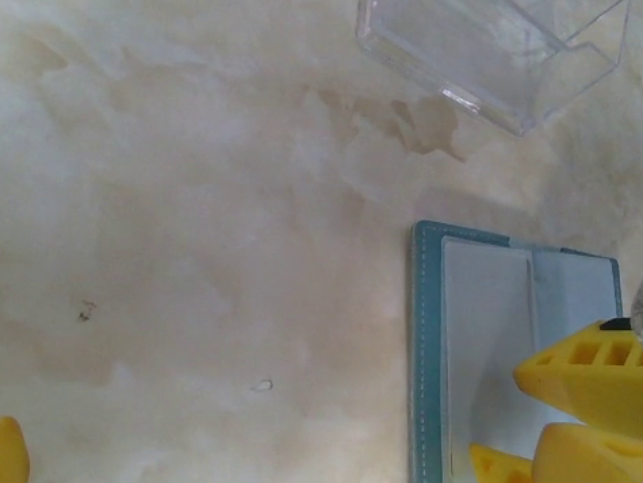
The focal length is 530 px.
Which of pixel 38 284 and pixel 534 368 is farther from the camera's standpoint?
pixel 534 368

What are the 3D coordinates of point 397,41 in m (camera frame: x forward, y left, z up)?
(0.219, -0.030, 0.081)

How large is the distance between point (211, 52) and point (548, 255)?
174 mm

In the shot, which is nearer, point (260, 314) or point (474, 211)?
point (260, 314)

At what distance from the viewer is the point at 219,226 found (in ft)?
0.52

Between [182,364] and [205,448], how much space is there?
2.4 centimetres

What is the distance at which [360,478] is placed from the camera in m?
0.18

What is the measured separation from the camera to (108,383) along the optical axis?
0.13 metres

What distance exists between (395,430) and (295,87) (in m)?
0.12

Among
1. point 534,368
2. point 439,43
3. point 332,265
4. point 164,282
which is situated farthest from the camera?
point 439,43

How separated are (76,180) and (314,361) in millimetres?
91

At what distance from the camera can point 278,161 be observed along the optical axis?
6.87 inches

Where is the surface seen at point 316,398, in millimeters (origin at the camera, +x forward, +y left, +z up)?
(170, 2, -50)

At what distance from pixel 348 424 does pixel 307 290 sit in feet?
0.15

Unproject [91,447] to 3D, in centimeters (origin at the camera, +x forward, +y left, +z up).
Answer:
(12.6, 5.7, -5.1)

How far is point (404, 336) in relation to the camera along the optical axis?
0.20 m

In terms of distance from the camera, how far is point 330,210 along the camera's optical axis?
0.608 feet

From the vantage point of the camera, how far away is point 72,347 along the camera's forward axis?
12.7 centimetres

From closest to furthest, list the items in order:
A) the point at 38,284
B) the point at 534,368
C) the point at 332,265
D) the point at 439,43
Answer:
the point at 38,284
the point at 332,265
the point at 534,368
the point at 439,43

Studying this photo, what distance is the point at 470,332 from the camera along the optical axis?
210 mm

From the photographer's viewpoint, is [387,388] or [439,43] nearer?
[387,388]

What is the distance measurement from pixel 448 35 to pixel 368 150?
0.08 meters

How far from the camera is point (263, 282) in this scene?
16.4 centimetres
